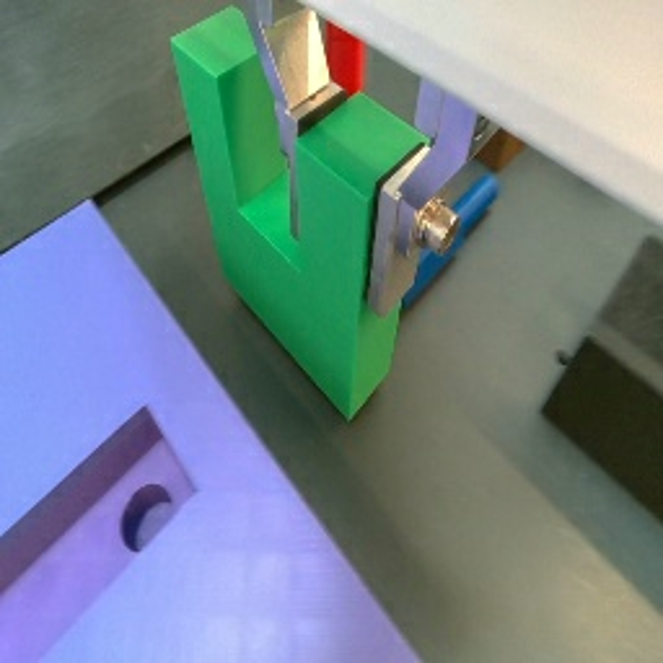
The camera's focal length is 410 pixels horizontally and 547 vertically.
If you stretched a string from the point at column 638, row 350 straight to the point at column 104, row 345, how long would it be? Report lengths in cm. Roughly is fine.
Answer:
25cm.
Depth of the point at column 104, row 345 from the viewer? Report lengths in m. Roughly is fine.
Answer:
0.16m.
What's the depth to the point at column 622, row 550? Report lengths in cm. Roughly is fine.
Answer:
17cm.
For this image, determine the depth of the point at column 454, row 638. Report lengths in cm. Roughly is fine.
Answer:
16cm.
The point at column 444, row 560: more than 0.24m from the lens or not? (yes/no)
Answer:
No.
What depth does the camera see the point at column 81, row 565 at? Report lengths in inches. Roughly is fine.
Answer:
5in.
